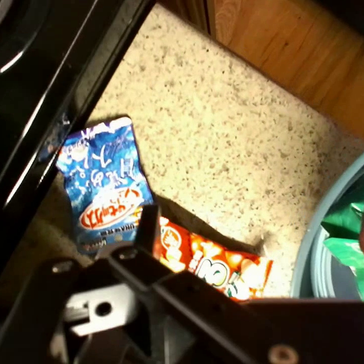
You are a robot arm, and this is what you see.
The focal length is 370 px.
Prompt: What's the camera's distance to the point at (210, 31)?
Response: 77.5 centimeters from the camera.

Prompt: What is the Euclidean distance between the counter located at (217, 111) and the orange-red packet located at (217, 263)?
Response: Around 14.8 centimeters, point to point.

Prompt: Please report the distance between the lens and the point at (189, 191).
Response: The depth is 36.9 centimeters.

